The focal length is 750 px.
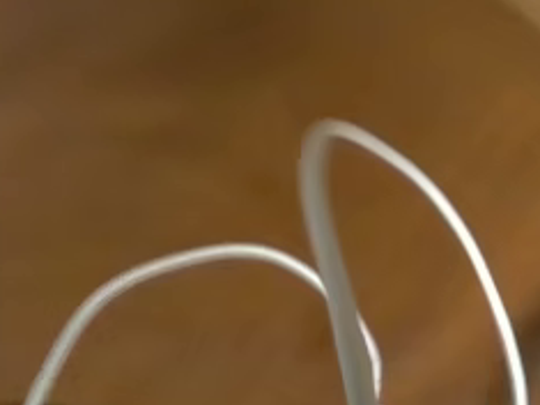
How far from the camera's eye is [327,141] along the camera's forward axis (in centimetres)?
32.8

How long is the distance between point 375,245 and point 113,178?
0.114 m

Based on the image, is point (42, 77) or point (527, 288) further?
point (42, 77)

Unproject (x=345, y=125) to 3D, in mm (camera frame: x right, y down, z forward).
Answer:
(34, -33, 330)

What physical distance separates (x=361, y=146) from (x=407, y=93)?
33mm

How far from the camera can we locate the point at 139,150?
0.330m

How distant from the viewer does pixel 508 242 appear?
12.27 inches

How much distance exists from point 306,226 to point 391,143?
0.053 metres

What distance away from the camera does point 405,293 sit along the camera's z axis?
308 mm

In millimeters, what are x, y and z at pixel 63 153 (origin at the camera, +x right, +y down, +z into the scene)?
(-85, -20, 331)

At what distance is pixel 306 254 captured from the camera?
1.031 feet

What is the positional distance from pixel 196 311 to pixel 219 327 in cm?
1.2

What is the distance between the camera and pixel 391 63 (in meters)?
0.337

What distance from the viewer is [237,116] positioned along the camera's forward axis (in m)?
0.333

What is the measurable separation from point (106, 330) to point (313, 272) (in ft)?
0.286

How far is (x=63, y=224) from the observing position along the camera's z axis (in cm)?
32.3

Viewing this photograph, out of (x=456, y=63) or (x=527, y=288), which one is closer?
(x=527, y=288)

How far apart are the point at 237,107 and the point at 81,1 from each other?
0.084m

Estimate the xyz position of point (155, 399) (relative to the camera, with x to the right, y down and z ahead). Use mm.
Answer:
(-45, 79, 301)

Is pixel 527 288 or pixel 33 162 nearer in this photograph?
pixel 527 288

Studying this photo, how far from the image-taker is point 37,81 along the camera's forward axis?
1.118ft
